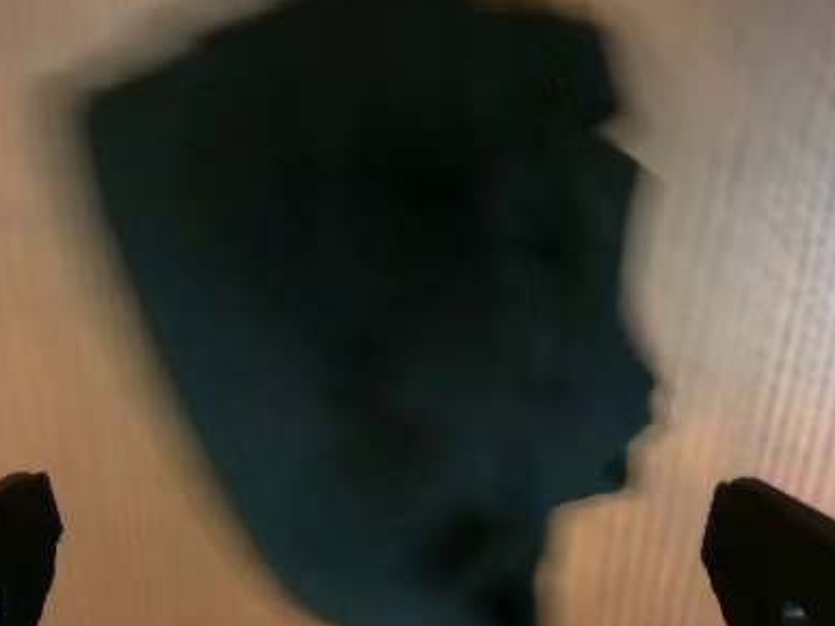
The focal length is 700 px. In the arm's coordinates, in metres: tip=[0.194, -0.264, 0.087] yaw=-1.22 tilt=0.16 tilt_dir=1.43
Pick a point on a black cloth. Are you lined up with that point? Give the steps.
Black cloth: at (366, 183)
Spot straight below the gripper: (430, 282)
Offset right in the image ~ -0.017 m
Offset up in the image ~ 0.022 m
Image right, in the arm's axes = (cos(yaw), sin(yaw)) = (cos(-1.22), sin(-1.22)) = (0.344, -0.939)
Image up, in the arm's axes = (-sin(yaw), cos(yaw)) = (0.939, 0.344)
Move = offset right * image right + offset up * image up = -0.017 * (0.344, -0.939) + 0.022 * (0.939, 0.344) = (0.015, 0.024) m
Target = tip + move = (0.194, -0.264) + (0.015, 0.024) = (0.209, -0.240) m
Distance to move = sqrt(0.015**2 + 0.024**2) = 0.028 m
Lined up (within 0.02 m)? 0.028 >= 0.02, so no
